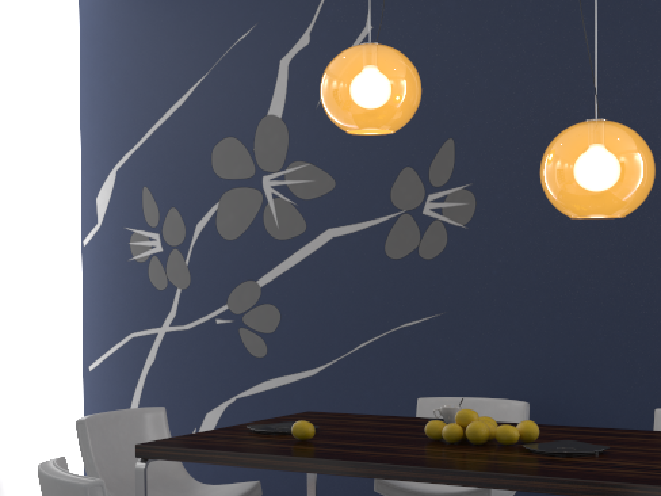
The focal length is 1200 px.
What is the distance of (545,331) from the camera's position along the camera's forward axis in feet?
18.1

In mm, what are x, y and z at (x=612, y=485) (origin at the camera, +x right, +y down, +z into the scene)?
(762, 642, 3222)

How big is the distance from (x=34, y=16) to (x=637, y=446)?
4671 millimetres

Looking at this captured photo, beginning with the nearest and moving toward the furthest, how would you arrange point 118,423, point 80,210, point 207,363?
point 118,423 → point 207,363 → point 80,210

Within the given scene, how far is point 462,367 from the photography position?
573cm

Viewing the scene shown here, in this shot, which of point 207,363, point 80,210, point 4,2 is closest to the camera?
point 207,363

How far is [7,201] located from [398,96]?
3.46 m

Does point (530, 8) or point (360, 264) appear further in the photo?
point (360, 264)

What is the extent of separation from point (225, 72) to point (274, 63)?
1.02 ft

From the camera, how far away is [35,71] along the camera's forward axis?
711 centimetres

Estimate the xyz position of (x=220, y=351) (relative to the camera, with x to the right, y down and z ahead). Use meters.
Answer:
(-0.59, 0.56, 6.45)

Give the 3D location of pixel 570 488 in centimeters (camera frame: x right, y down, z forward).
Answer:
(66, 66, 328)

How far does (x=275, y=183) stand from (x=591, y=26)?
1814 mm

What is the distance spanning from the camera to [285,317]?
624cm

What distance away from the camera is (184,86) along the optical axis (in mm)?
6597

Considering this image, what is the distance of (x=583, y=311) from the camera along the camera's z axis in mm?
5429

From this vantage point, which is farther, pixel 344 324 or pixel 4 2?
pixel 4 2

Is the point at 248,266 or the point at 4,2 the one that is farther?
the point at 4,2

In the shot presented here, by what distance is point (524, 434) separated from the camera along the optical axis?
3956mm

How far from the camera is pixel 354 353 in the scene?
19.8 feet

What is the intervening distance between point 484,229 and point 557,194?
1911mm

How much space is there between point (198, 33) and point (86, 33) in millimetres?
807

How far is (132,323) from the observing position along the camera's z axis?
22.2 ft
